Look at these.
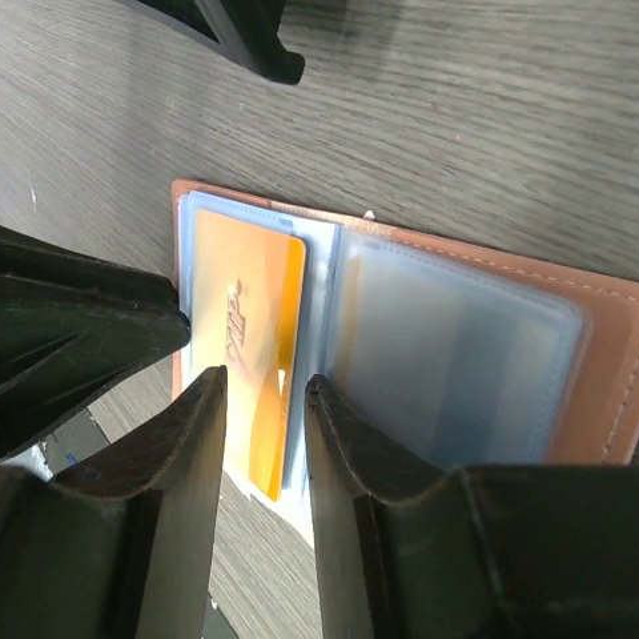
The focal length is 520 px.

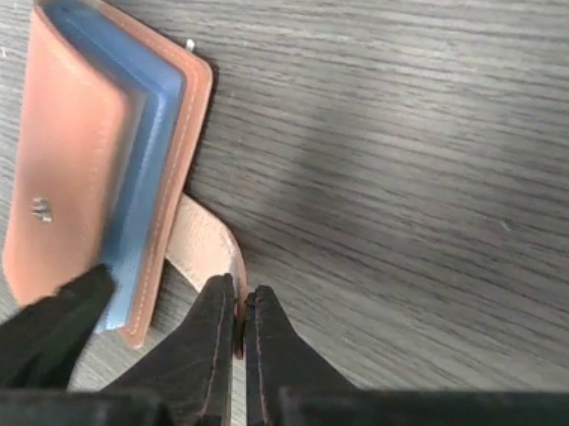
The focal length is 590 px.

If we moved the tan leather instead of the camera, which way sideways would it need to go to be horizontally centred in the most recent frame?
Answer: right
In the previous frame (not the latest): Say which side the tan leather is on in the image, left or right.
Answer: right
